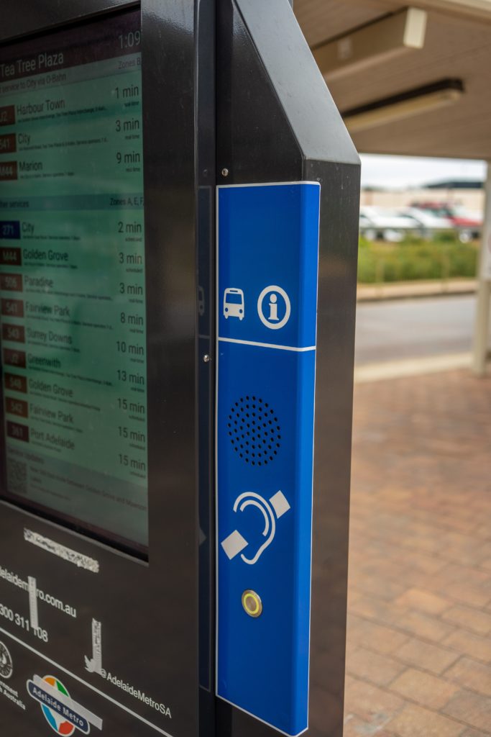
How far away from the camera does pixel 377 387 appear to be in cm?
908

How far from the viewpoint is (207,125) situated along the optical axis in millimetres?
1676

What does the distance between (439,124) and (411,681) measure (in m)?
4.78

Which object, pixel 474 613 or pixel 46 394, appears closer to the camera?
pixel 46 394

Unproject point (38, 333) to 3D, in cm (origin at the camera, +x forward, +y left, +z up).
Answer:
(222, 59, 10)

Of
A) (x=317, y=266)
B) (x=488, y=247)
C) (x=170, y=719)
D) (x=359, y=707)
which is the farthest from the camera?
(x=488, y=247)

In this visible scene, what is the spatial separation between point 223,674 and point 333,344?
2.80 ft

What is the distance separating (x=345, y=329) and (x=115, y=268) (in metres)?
0.60

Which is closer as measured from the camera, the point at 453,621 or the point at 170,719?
the point at 170,719

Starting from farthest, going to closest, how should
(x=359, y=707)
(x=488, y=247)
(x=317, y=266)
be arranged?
1. (x=488, y=247)
2. (x=359, y=707)
3. (x=317, y=266)

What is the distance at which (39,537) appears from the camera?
2.24m

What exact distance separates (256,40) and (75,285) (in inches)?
31.4

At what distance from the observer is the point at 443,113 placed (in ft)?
19.8

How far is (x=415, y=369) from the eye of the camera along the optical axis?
10227 mm

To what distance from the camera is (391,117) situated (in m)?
5.66

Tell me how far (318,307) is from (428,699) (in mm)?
2190

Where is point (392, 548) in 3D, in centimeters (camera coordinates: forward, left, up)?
(461, -87, -107)

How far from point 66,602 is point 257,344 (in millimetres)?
1004

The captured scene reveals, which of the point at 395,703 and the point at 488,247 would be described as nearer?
the point at 395,703

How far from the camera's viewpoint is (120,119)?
185 centimetres

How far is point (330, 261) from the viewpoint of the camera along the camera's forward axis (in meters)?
1.66

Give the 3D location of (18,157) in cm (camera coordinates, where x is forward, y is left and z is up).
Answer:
(218, 64, 59)

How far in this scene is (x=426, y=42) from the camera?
405 centimetres
